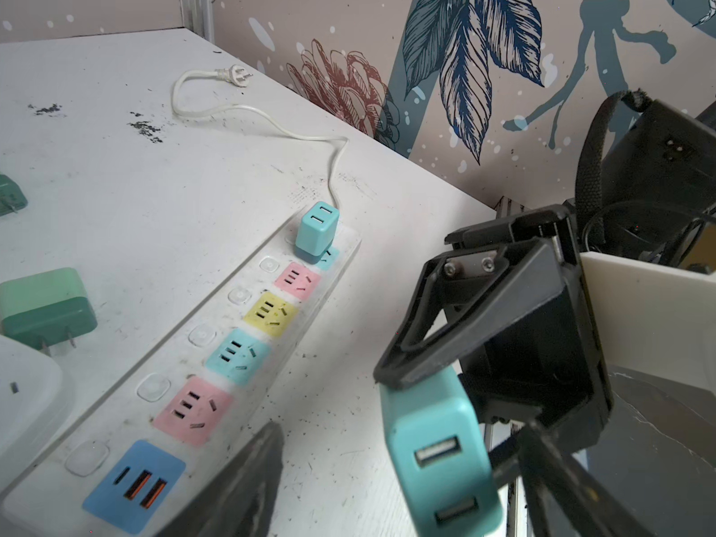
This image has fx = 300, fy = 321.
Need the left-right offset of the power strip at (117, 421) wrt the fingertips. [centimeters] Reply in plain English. Centering the tool tip on the power strip at (117, 421) calls for a sideways translation of 17.2 centimeters left.
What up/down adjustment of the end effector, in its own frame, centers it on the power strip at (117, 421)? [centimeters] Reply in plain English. The TCP, moving up or down in the end effector's frame to center on the power strip at (117, 421), needs to go 7.7 centimeters down.
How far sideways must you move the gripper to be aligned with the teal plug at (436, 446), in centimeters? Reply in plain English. The left/right displacement of the teal plug at (436, 446) relative to the tool tip is 1.1 centimeters right.
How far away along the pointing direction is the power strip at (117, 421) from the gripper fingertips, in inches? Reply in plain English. Only counting the approach direction, the power strip at (117, 421) is forward of the fingertip plane by 2.6 inches.
